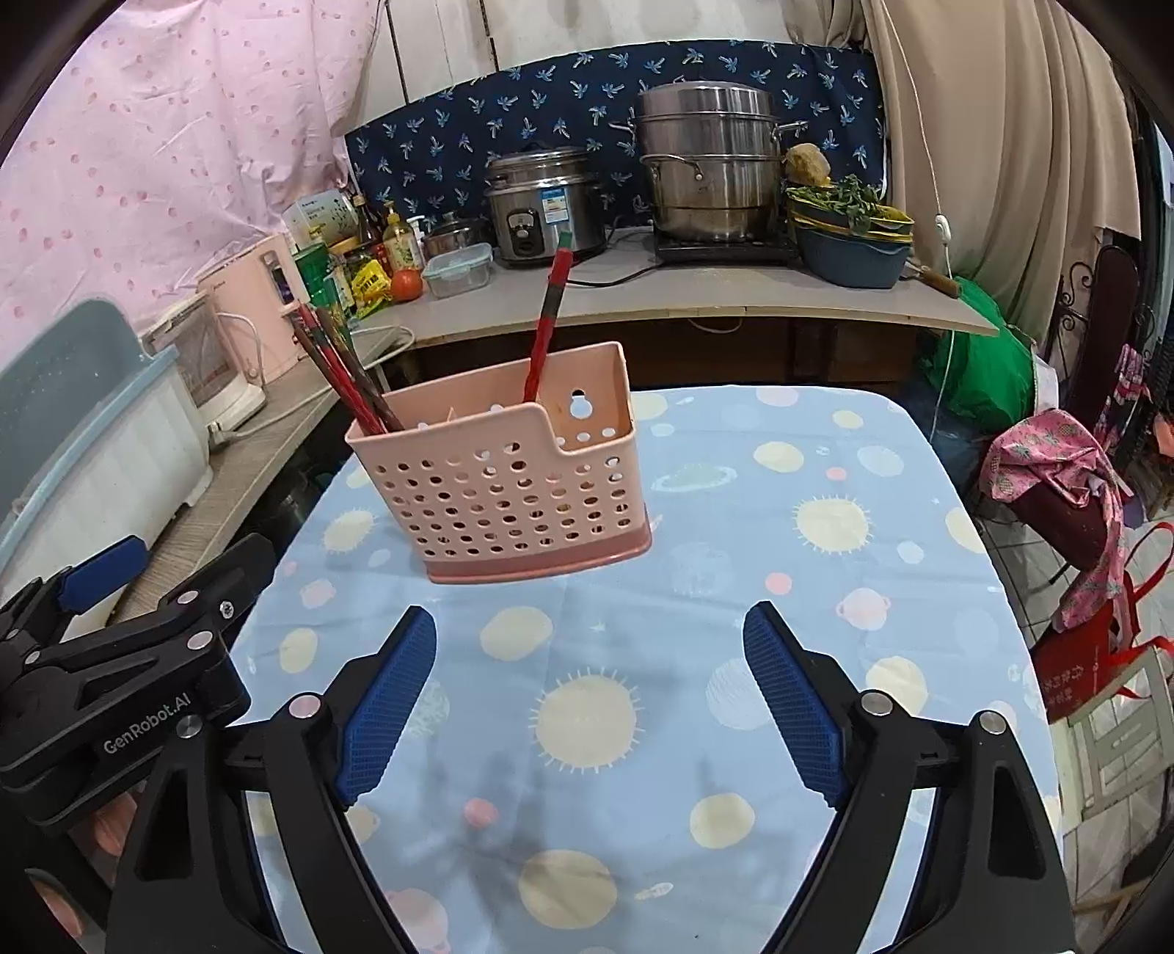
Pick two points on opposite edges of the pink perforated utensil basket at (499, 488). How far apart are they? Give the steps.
Physical size ≈ 15.9 cm
Edge pixels: (479, 369), (521, 578)
Size in pixels = √((521 - 479)² + (578 - 369)²) = 213 px
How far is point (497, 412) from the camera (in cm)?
25.0
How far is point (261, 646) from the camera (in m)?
0.325
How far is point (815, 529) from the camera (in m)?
0.328
